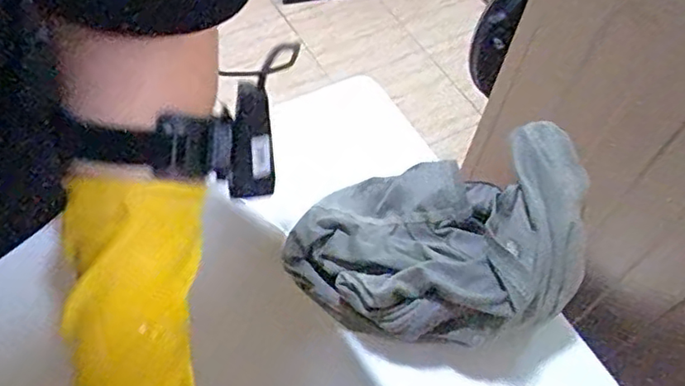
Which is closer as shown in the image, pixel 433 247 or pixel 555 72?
pixel 433 247

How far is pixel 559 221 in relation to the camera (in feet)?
1.252

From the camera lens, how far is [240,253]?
1.511ft

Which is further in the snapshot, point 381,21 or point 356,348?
point 381,21

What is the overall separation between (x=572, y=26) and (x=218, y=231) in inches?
28.69

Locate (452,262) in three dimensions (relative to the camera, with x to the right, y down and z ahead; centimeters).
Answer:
(7.1, 4.4, 38.4)

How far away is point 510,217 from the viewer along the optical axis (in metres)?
0.384

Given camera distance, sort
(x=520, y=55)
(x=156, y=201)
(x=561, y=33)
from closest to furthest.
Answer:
(x=156, y=201)
(x=561, y=33)
(x=520, y=55)

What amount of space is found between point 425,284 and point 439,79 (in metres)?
1.410

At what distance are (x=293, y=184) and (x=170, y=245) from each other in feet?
0.736

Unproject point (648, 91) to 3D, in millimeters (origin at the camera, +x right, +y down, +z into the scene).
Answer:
(447, -148, 878)

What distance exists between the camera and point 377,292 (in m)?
0.370

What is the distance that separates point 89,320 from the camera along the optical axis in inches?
13.87

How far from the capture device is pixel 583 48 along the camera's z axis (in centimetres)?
95.4

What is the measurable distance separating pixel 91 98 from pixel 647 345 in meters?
0.885

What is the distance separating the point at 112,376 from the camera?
362 millimetres

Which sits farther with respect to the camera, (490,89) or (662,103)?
(490,89)

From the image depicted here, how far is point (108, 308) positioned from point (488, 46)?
0.985 meters

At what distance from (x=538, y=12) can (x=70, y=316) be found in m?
0.889

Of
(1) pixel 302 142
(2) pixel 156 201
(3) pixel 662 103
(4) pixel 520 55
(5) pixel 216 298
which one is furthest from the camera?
(4) pixel 520 55

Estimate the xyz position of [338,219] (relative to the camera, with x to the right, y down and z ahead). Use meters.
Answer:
(-0.003, 0.018, 0.411)

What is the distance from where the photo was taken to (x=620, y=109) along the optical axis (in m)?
0.948

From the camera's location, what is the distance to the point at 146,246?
343mm
